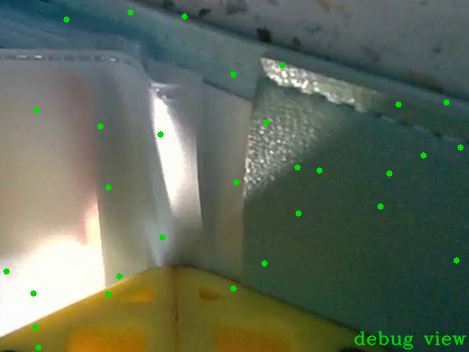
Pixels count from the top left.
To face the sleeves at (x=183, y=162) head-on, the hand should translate 0 inches to the right and 1 inch up.
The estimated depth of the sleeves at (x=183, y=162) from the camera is 3 inches.
